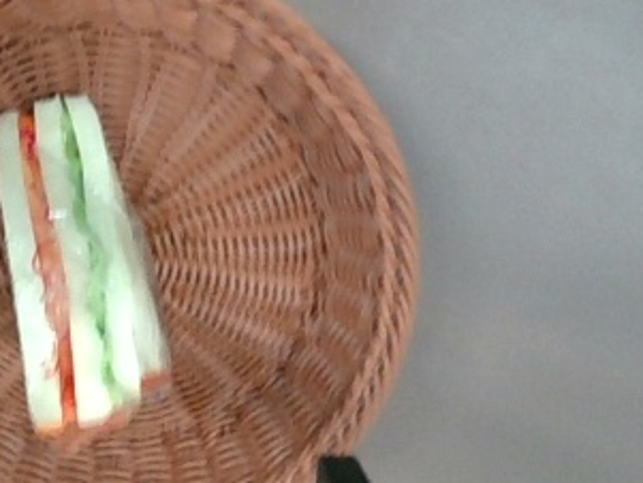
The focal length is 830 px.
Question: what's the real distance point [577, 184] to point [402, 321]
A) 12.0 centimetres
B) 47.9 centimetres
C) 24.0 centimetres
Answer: A) 12.0 centimetres

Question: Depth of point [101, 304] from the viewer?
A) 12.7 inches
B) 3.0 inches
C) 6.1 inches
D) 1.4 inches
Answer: A) 12.7 inches

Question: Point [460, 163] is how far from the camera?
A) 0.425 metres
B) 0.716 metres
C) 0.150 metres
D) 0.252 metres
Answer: A) 0.425 metres

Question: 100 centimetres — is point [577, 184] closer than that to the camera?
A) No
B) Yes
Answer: B) Yes

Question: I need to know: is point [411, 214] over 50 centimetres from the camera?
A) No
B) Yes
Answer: A) No

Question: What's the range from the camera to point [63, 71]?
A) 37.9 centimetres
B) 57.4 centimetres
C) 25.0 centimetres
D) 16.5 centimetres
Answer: A) 37.9 centimetres

